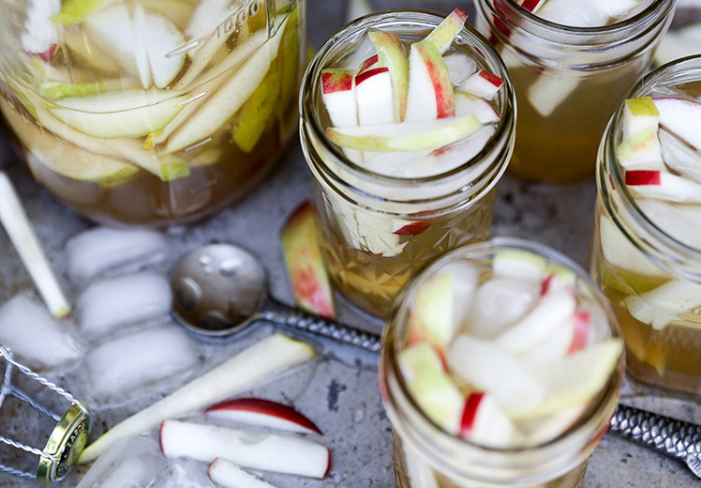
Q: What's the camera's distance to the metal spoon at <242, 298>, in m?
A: 0.487
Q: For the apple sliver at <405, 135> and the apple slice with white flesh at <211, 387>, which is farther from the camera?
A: apple slice with white flesh
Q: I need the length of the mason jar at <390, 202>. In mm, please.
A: 108
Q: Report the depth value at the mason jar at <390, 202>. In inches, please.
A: 16.1
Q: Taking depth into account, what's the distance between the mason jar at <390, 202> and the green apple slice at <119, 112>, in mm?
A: 100
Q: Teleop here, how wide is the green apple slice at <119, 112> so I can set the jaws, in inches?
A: 0.6
